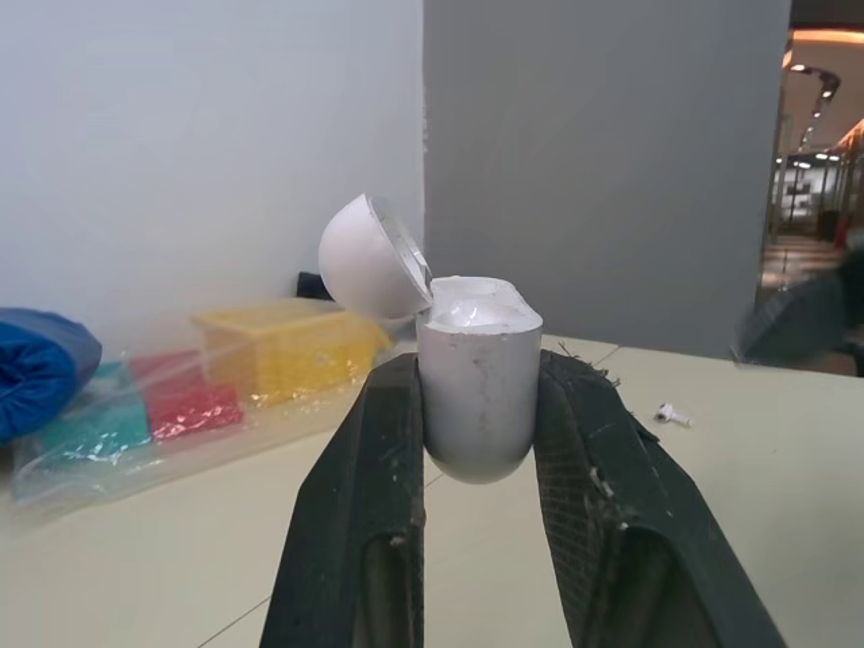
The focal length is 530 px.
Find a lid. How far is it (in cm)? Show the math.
Position in the image: (375, 276)
Endpoints: (336, 216), (406, 316)
Size in the image = √((406 - 336)² + (316 - 216)²) = 122 px
Physical size ≈ 2.0 cm
Depth = focal length × physical size / size in the image = 530 × 2.0 / 122 = 8.7 cm
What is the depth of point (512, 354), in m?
0.079
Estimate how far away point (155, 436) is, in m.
0.378
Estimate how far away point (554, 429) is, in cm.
7.8
